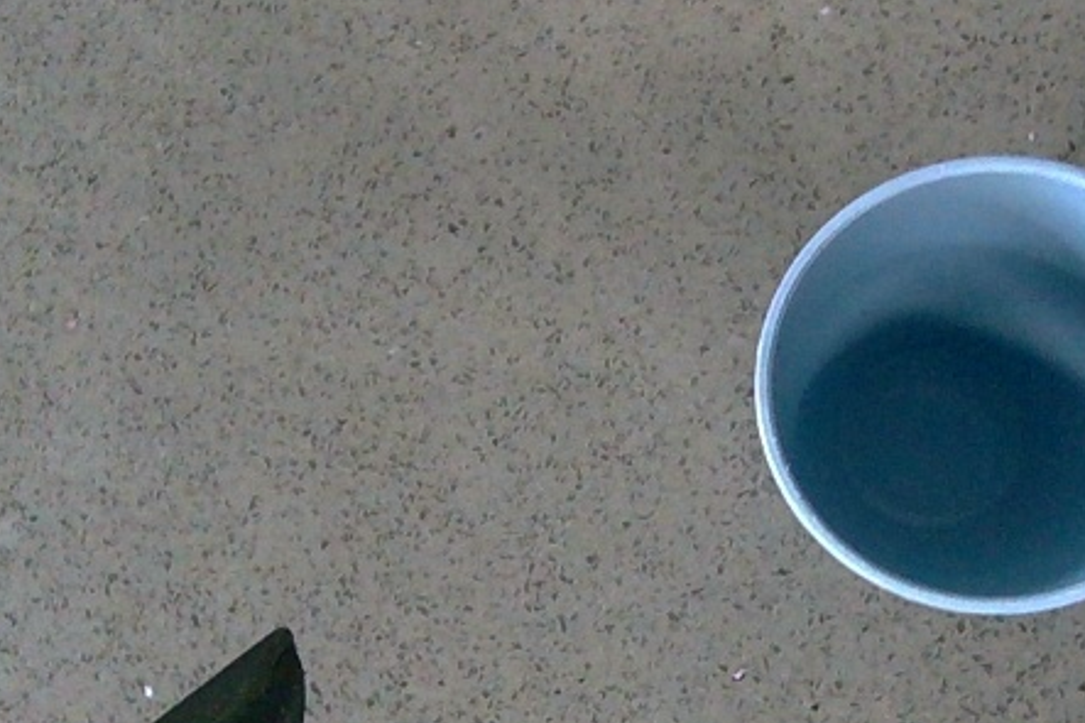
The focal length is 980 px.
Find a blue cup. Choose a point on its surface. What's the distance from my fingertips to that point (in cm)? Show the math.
Where the fingertips would meet: pixel (689, 666), depth ≈ 10.2 cm
Blue cup: pixel (1005, 373), depth ≈ 25.8 cm
Forward = object depth - fingertip depth = 25.8 - 10.2 = 15.6 cm
Right of the fingertips ≈ 9.8 cm
Down from the fingertips ≈ -4.4 cm
Distance = sqrt(forward^2 + right^2 + down^2) = sqrt(15.6^2 + 9.8^2 + (-4.4)^2) = 18.9 cm
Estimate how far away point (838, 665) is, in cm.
26.2
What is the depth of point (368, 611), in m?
0.296
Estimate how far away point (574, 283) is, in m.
0.292
